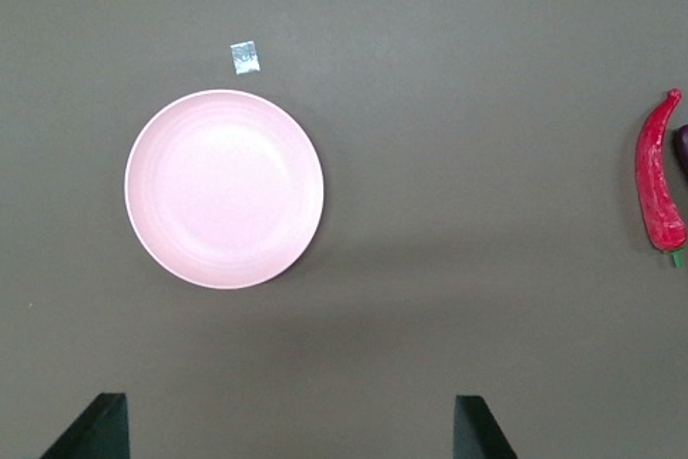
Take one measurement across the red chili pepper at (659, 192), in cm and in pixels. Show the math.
Actual size ~ 14.4 cm
Edge pixels: (657, 106), (662, 252)
Size in the image = sqrt((662 - 657)**2 + (252 - 106)**2) = 146 px
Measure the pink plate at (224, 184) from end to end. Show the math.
Actual size ~ 19.7 cm
Edge pixels: (224, 90), (224, 288)
Size in the image = 288 - 90 = 198 px
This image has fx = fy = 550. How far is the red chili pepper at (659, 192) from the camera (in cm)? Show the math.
Distance from the camera = focal length * actual size / size in the image = 550 * 14.4 / 146 = 54.2 cm
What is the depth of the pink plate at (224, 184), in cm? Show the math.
Distance from the camera = focal length * actual size / size in the image = 550 * 19.7 / 198 = 54.7 cm
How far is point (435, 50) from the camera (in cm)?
54.7
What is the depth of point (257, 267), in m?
0.56
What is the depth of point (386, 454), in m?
0.59
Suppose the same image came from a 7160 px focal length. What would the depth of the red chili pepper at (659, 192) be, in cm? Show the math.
Distance from the camera = focal length * actual size / size in the image = 7160 * 14.4 / 146 = 706.2 cm
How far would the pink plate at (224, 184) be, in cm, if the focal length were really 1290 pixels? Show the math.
Distance from the camera = focal length * actual size / size in the image = 1290 * 19.7 / 198 = 128.3 cm
